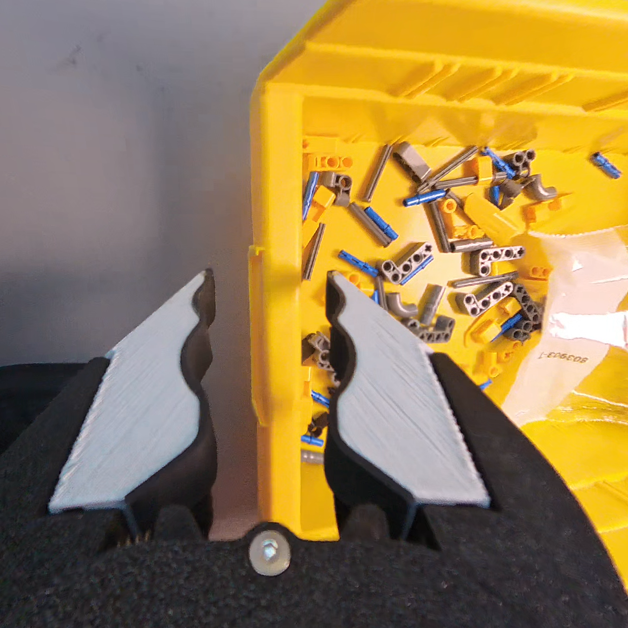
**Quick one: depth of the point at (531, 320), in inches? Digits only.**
9.7

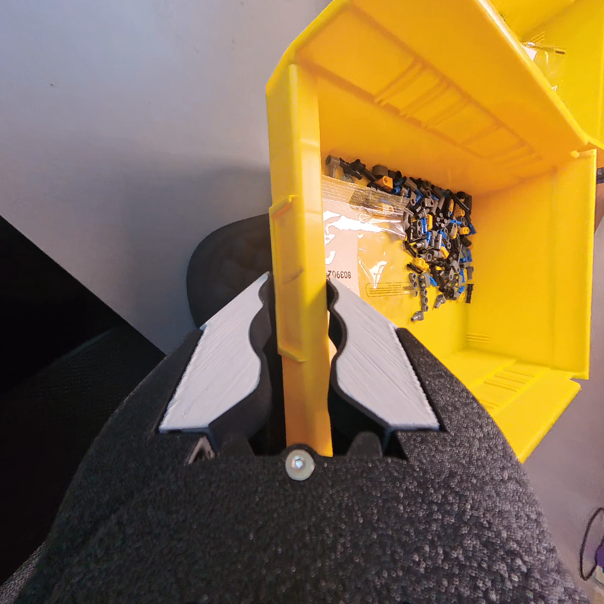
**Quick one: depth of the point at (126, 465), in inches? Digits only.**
2.2

